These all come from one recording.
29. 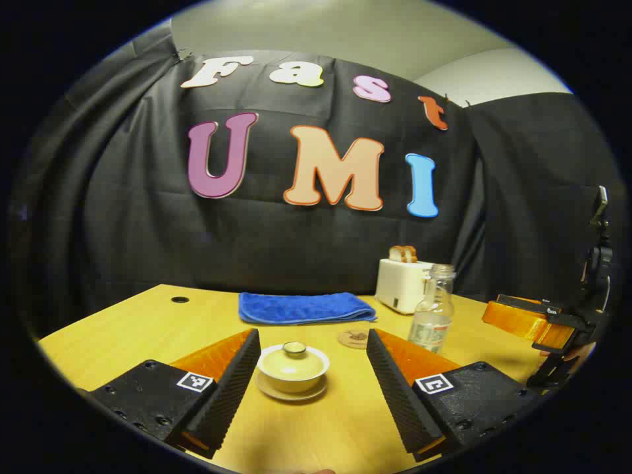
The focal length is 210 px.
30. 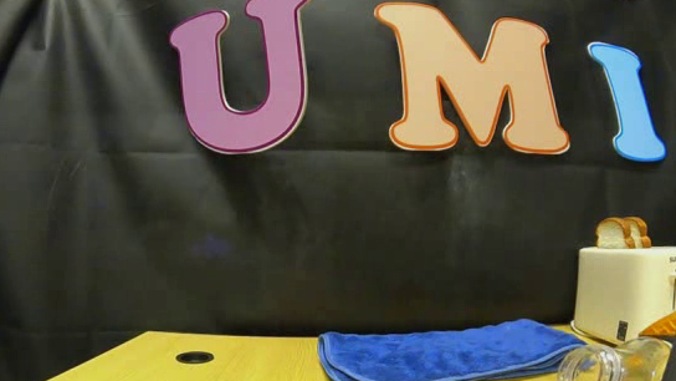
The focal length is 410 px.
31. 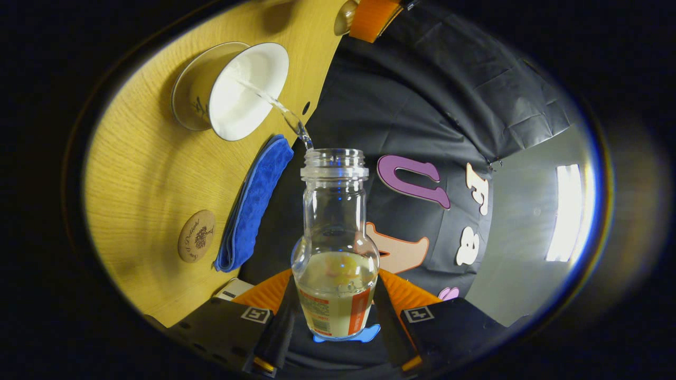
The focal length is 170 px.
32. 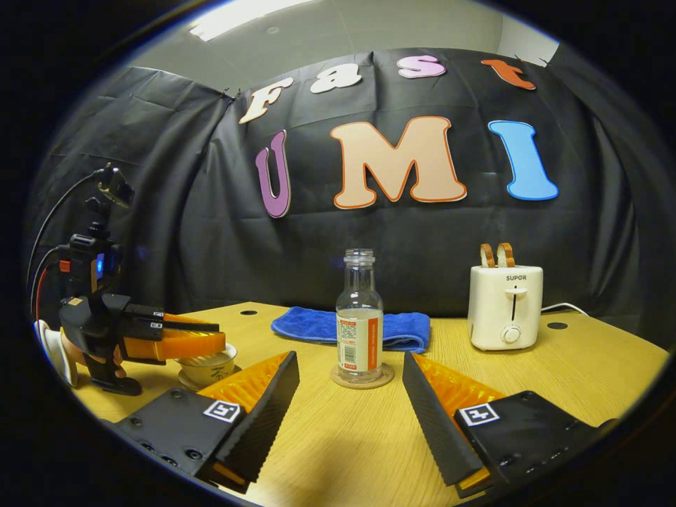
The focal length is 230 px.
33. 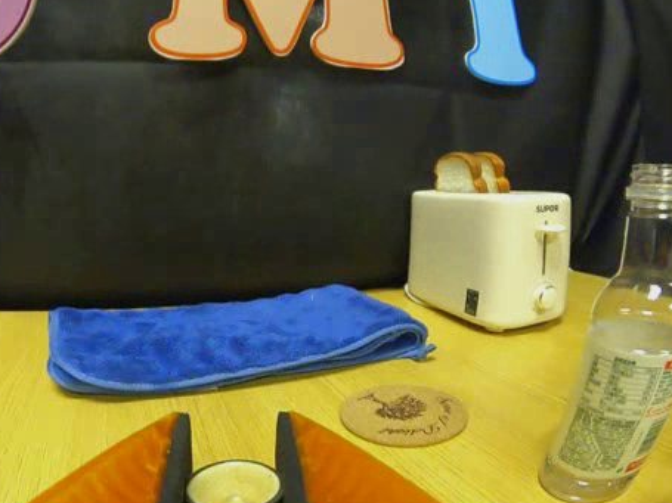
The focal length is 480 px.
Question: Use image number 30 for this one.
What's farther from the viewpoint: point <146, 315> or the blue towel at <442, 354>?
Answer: Point <146, 315>

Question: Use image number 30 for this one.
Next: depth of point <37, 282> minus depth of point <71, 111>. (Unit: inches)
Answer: -3.4 inches

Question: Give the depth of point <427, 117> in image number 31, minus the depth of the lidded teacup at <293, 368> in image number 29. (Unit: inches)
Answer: 18.9 inches

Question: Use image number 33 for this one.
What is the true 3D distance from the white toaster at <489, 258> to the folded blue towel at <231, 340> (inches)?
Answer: 10.6 inches

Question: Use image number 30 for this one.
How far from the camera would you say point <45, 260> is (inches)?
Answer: 20.4 inches

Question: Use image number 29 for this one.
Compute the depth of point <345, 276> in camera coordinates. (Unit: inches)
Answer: 27.2 inches

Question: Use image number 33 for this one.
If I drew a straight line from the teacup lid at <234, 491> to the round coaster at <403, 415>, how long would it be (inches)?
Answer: 9.2 inches

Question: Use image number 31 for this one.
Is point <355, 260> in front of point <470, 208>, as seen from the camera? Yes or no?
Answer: Yes

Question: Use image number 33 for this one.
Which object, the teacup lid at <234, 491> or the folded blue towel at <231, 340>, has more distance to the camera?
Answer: The folded blue towel

